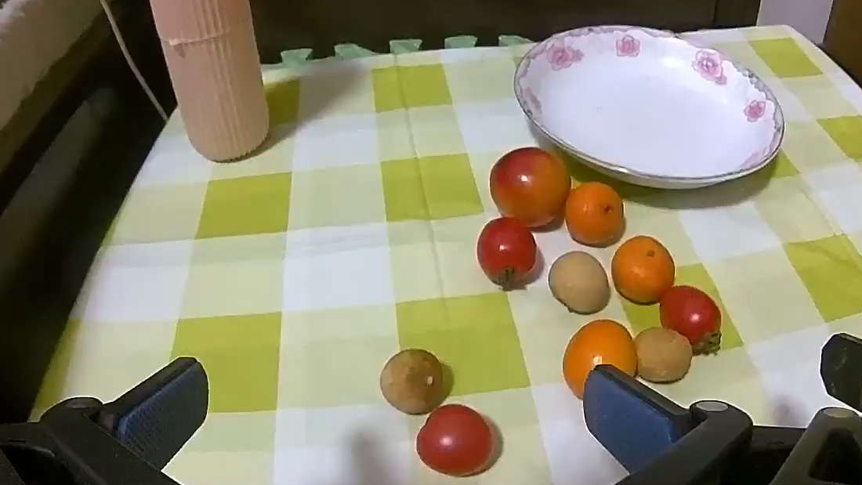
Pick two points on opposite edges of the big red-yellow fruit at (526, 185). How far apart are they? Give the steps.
Real size ≈ 4.4 cm
Endpoints: (489, 175), (568, 197)
Apparent size = √((568 - 489)² + (197 - 175)²) = 82 px
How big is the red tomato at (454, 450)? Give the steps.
Real size ≈ 2.8 cm
Endpoints: (442, 474), (477, 411)
Apparent size = √((477 - 442)² + (474 - 411)²) = 72 px
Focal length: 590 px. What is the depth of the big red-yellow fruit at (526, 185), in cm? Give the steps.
Depth = focal length × real size / apparent size = 590 × 4.4 / 82 = 31.7 cm
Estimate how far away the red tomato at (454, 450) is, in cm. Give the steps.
Depth = focal length × real size / apparent size = 590 × 2.8 / 72 = 22.9 cm
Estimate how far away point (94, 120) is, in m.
0.386
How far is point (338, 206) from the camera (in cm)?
34.2
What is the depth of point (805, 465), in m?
0.065
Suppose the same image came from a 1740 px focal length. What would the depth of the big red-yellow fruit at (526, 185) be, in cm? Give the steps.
Depth = focal length × real size / apparent size = 1740 × 4.4 / 82 = 93.4 cm
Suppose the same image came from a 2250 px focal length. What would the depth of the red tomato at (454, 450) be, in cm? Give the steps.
Depth = focal length × real size / apparent size = 2250 × 2.8 / 72 = 87.5 cm
